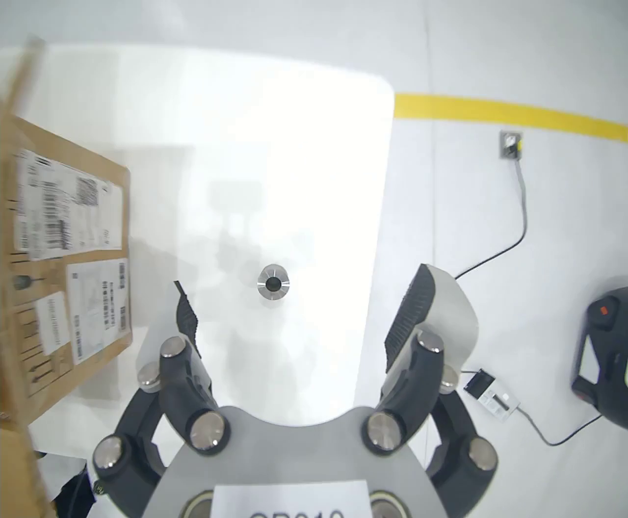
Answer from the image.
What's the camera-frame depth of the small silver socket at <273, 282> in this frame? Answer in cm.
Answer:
Its depth is about 27.9 cm.
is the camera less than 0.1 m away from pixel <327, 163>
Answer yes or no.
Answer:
No.
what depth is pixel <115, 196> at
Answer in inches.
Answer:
That's 10.7 in.
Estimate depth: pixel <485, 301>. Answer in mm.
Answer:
Roughly 1003 mm.
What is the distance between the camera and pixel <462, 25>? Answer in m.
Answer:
The camera is 0.952 m from pixel <462, 25>.
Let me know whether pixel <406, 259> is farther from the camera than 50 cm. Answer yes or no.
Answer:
Yes.
